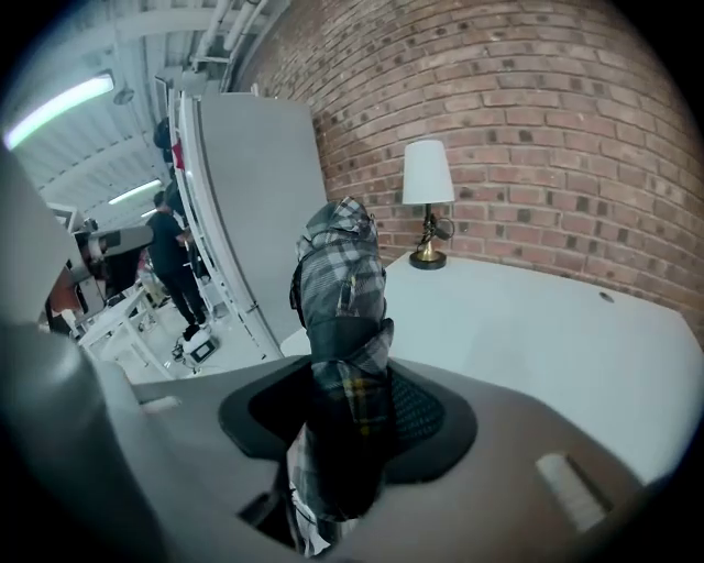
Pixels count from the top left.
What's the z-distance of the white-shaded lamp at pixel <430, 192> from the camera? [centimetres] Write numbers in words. thirty-nine centimetres
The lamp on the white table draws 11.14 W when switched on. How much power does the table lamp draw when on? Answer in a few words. 11.14 W
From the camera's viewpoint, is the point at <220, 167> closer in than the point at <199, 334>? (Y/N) Y
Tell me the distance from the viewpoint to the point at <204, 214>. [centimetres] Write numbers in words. forty-two centimetres
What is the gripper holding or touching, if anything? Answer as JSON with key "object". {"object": "plaid fabric item"}
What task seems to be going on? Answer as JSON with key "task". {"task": "handling a plaid fabric item"}
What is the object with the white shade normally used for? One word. Lighting
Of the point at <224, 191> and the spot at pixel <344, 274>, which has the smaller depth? the spot at pixel <344, 274>
